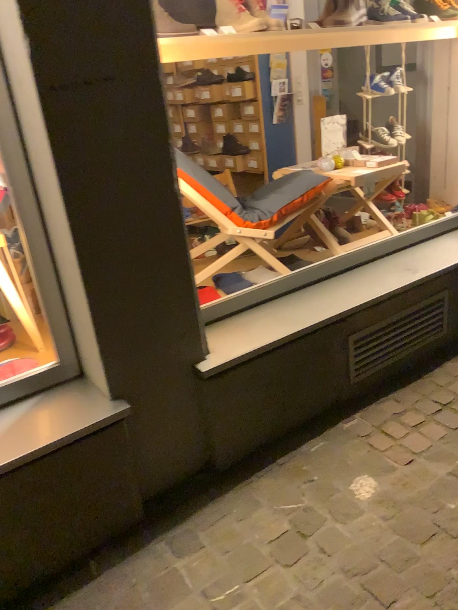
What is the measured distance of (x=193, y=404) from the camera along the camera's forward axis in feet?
6.04

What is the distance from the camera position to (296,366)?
6.58 feet

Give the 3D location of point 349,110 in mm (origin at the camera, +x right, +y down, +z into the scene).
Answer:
(818, -1322, 3588)

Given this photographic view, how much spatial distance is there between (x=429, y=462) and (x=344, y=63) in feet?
8.94

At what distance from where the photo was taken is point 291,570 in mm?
1529

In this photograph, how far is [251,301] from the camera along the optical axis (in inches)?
83.1

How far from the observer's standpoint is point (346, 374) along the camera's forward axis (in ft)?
7.19

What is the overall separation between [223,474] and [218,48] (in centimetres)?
165

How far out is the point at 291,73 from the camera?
3.75 meters

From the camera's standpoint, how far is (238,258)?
2.43m

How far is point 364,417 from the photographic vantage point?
6.91 feet

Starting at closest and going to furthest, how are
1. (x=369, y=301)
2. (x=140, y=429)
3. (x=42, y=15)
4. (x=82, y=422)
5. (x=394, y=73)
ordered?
1. (x=42, y=15)
2. (x=82, y=422)
3. (x=140, y=429)
4. (x=369, y=301)
5. (x=394, y=73)

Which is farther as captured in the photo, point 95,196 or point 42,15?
point 95,196

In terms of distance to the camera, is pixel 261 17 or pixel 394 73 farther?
pixel 394 73

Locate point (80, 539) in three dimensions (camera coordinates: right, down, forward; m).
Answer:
(-0.46, 0.72, 1.65)

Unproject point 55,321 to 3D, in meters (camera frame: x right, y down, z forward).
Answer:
(-0.55, 0.05, 1.70)

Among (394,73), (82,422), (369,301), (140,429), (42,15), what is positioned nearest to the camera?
(42,15)

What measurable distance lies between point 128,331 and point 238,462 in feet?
2.23

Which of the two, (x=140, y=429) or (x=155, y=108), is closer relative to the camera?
(x=155, y=108)

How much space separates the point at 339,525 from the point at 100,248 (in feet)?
3.62

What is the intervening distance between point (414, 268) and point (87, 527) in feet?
5.49

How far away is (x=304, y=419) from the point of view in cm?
210

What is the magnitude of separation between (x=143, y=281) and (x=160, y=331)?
0.60 ft
